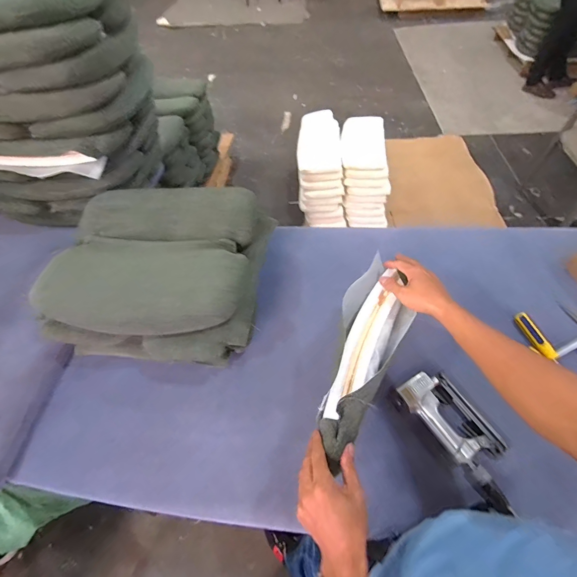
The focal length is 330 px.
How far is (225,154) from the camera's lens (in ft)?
7.99

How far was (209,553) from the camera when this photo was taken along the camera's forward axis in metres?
1.21

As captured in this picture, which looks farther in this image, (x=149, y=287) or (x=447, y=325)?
(x=149, y=287)

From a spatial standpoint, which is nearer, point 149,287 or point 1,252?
point 149,287

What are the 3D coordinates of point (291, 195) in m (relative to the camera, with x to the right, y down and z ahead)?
(0.019, -0.642, 2.276)

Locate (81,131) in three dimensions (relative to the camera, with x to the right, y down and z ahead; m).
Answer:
(-0.514, -0.390, 0.821)

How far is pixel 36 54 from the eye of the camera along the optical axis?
27.29 inches

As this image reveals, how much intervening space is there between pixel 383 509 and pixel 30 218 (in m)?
1.19

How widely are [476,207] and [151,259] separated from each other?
193.1 centimetres

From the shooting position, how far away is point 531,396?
1.362 feet

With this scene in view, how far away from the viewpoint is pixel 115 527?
1.22 meters

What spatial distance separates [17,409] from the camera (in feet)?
2.38

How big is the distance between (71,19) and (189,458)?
96.8 cm

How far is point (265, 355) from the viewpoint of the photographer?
0.76m

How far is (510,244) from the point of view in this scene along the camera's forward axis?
857mm

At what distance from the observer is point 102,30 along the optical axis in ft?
2.61

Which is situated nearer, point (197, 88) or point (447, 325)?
point (447, 325)

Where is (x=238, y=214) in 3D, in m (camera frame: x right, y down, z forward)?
(-0.122, -0.180, 0.804)

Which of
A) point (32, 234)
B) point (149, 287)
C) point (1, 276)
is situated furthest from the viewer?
point (32, 234)

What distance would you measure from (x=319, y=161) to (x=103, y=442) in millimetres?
1454

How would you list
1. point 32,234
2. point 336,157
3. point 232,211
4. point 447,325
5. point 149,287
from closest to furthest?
point 447,325 < point 149,287 < point 232,211 < point 32,234 < point 336,157

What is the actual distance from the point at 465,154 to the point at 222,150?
165.4 centimetres

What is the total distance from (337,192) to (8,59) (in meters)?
1.32
